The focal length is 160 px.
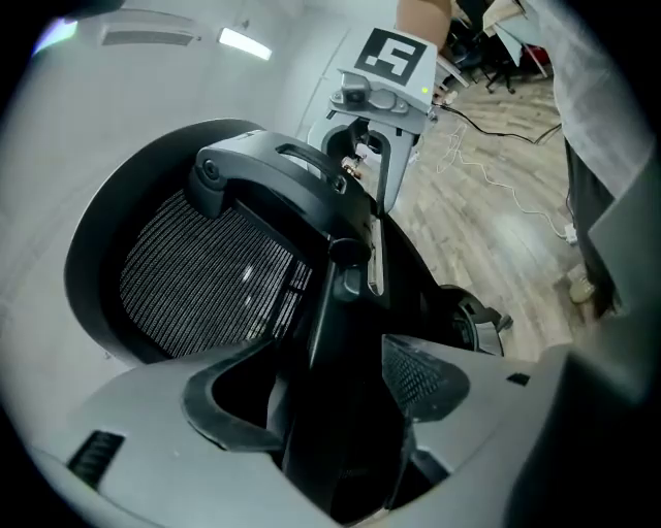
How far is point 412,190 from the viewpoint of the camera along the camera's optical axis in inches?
94.23

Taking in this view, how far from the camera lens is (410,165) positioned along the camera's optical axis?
2726mm

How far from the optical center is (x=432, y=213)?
1774mm

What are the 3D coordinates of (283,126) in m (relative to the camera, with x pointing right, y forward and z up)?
(-1.369, 3.600, 3.989)

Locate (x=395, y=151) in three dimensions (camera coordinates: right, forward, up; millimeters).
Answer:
(68, 137, 117)

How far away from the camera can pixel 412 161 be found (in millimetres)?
2697

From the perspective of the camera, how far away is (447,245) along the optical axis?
4.568ft

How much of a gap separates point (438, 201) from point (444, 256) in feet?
2.745

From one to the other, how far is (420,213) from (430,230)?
16.06 inches

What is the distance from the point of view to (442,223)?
61.31 inches

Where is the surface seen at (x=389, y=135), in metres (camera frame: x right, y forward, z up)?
(0.063, 0.132, 0.134)

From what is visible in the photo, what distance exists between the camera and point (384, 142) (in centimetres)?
13.9

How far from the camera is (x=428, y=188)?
2005mm

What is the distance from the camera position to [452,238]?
1355 millimetres
